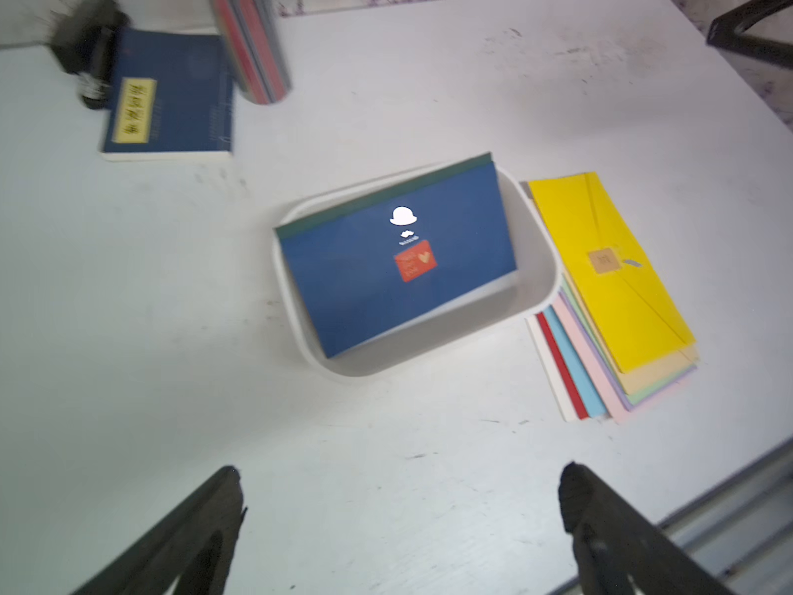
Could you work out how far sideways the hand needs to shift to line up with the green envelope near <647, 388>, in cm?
I need to move sideways to line up with the green envelope near <647, 388>, and the move is 24.6 cm right.

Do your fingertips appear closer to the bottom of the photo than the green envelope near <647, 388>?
Yes.

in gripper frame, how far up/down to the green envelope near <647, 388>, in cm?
The up/down move of the end effector in its own frame that lines it up with the green envelope near <647, 388> is 15.0 cm down.

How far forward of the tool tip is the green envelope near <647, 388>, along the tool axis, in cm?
In the gripper's forward direction, the gap from the tips to the green envelope near <647, 388> measures 20.4 cm.

